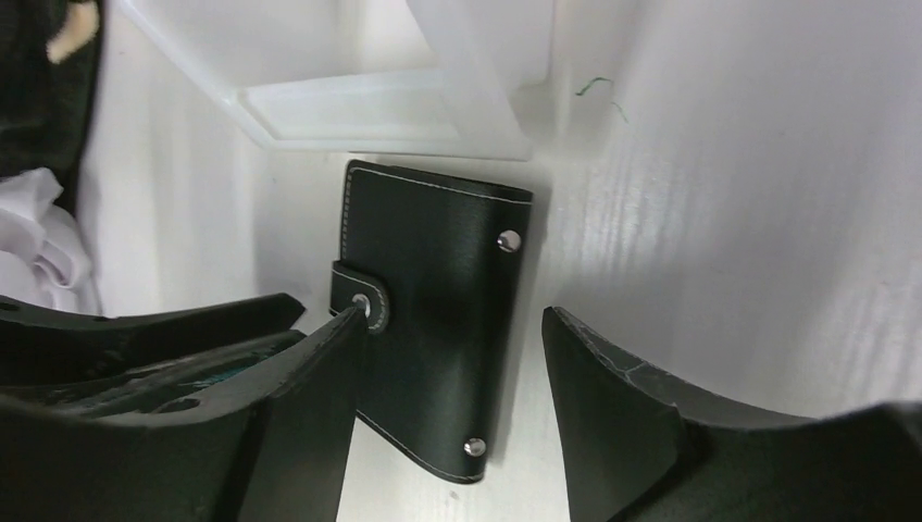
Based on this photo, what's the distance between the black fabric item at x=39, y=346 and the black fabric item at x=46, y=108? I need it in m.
0.290
